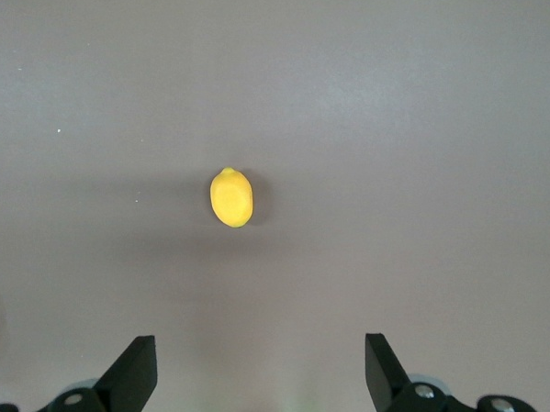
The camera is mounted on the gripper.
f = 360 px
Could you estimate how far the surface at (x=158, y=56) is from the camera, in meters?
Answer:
It's 0.535 meters away.
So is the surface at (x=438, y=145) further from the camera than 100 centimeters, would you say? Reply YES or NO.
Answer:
NO
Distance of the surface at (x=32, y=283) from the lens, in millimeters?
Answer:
I'd estimate 622 millimeters.
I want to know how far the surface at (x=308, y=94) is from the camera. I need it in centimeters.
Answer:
Its depth is about 53.4 centimeters.
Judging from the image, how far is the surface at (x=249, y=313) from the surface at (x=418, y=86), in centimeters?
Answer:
Somewhere around 45.4 centimeters.
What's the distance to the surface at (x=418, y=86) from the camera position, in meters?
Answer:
Close to 0.522 meters.
